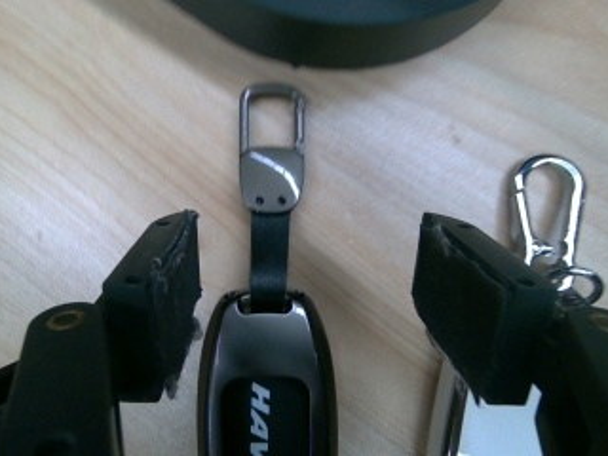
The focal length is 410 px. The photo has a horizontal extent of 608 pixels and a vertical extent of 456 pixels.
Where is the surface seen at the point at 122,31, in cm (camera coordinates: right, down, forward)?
(-6.1, -6.7, 13.5)

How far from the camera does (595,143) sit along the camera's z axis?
0.481 feet

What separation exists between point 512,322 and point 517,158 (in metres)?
0.090

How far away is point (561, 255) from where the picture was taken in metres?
0.138

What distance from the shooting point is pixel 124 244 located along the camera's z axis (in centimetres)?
13.3

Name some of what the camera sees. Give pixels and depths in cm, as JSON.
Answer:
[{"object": "counter", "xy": [14, 143], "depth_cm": 13.1}, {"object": "black key fob", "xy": [266, 379], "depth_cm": 11.6}, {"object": "silver clip", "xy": [548, 204], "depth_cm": 14.4}]

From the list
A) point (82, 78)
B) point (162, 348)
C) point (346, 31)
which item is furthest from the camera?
point (82, 78)

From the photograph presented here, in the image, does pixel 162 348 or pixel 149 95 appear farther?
pixel 149 95

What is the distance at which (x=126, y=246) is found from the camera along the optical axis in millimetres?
133

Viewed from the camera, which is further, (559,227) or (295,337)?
(559,227)

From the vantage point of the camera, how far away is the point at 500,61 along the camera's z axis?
145 millimetres

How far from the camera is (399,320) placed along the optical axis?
139 millimetres

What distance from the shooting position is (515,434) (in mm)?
132

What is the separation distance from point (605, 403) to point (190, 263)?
0.075 meters

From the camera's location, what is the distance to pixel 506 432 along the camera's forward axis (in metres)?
0.131

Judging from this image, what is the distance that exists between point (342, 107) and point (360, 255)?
0.164 feet

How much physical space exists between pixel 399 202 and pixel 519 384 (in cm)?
7.5

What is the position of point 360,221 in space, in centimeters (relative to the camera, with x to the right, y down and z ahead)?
(1.8, -0.2, 13.9)
